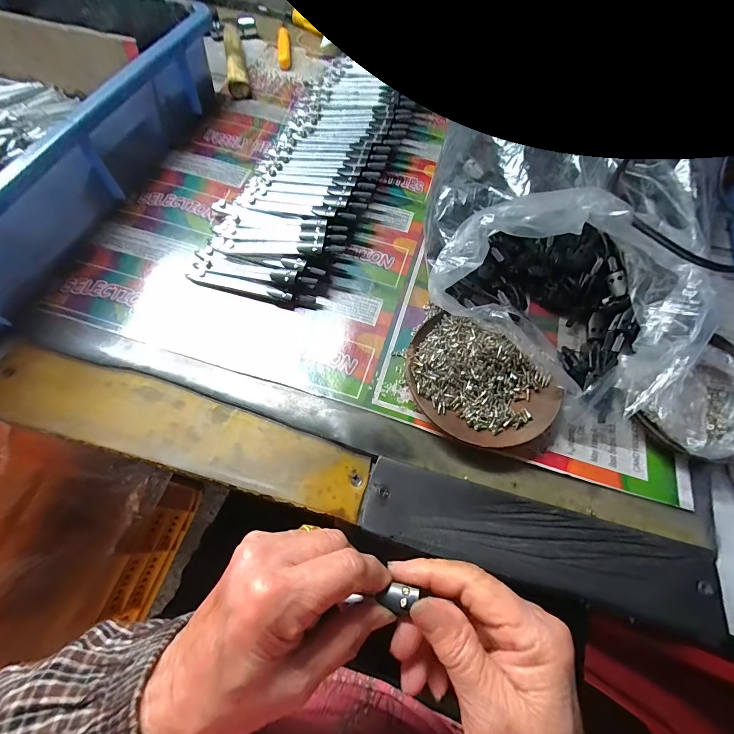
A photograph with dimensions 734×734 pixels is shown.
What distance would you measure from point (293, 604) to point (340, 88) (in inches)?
19.64

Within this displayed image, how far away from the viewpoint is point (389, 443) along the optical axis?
253 mm

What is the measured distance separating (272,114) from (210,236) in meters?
0.194

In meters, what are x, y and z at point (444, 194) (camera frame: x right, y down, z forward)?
(0.065, -0.145, 0.297)

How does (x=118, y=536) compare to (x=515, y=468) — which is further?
(x=118, y=536)

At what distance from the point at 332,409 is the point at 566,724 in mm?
198

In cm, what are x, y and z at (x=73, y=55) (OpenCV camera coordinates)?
(-26.8, -28.4, 32.0)

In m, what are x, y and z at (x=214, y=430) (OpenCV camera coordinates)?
(-0.110, 0.046, 0.252)

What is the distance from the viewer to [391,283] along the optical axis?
12.58 inches

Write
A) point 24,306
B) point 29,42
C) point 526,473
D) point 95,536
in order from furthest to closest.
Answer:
1. point 95,536
2. point 29,42
3. point 24,306
4. point 526,473

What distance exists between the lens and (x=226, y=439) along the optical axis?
250 mm

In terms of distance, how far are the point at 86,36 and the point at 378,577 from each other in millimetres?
487

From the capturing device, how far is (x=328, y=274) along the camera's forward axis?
1.039ft

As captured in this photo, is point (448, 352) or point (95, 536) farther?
point (95, 536)

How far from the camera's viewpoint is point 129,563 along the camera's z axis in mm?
623

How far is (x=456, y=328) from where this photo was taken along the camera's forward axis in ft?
0.912

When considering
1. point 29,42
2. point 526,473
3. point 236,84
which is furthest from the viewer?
point 236,84

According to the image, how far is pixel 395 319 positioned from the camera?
30.2 centimetres

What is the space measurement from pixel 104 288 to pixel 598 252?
429 mm

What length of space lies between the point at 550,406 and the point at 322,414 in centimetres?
17.0

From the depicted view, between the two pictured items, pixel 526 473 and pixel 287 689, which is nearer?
pixel 287 689

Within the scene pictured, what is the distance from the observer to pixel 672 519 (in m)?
0.246

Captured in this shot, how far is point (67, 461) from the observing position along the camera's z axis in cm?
47.9
